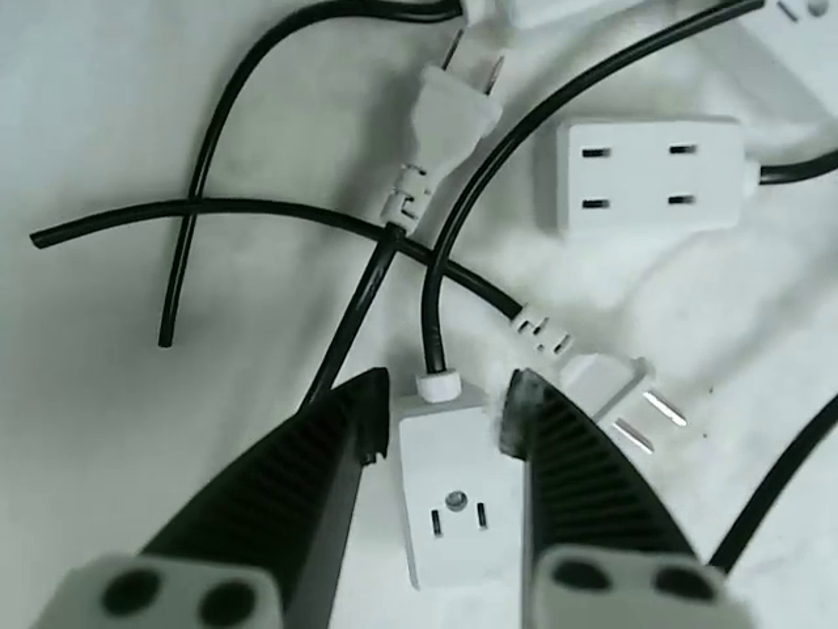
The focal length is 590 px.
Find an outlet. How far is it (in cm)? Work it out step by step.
Pixel: (642, 176)
Edges: (557, 177), (751, 175)
Apparent size = sqrt((751 - 557)^2 + (177 - 175)^2) = 194 px
Actual size ≈ 5.3 cm
Depth = focal length * actual size / apparent size = 590 * 5.3 / 194 = 16.1 cm
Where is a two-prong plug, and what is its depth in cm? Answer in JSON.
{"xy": [455, 114], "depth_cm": 15.7}
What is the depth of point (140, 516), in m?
0.170
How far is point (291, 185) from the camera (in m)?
0.165
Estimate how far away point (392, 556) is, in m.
0.178
